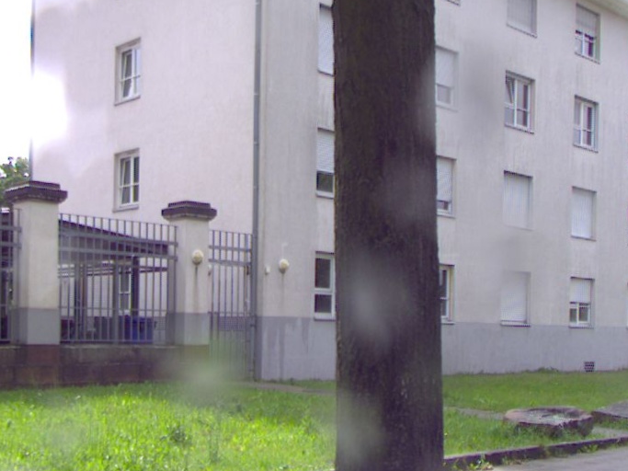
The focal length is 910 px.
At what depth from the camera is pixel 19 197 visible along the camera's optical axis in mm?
15783

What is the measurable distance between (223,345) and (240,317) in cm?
71

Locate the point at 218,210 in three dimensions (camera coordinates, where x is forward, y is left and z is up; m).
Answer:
(20.70, 2.19, 0.54)

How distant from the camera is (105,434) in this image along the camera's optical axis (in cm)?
955

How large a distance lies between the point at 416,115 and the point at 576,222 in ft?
89.4

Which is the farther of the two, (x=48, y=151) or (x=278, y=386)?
(x=48, y=151)

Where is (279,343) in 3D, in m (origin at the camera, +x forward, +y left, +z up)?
(19.70, 0.78, -2.26)

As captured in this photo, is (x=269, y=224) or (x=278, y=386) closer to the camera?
(x=278, y=386)

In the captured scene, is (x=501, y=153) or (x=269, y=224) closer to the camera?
(x=269, y=224)

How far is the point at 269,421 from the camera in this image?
1137 centimetres

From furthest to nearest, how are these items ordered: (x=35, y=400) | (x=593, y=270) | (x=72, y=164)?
(x=593, y=270)
(x=72, y=164)
(x=35, y=400)

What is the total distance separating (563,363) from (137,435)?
21.2 metres

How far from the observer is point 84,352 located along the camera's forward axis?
52.9 feet

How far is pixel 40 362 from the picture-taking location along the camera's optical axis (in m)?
15.5

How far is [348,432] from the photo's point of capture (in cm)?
1069

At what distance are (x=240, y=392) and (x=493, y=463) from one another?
6896 mm

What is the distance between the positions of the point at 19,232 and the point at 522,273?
623 inches

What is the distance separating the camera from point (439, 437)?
10.6 metres

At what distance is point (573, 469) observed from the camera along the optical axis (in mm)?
9122

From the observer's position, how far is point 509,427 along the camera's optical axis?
11.2 meters

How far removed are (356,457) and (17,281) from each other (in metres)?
8.90

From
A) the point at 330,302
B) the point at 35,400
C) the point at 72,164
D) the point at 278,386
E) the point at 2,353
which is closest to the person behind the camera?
the point at 35,400

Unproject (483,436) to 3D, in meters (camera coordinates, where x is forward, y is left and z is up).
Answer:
(10.80, -1.98, -2.29)
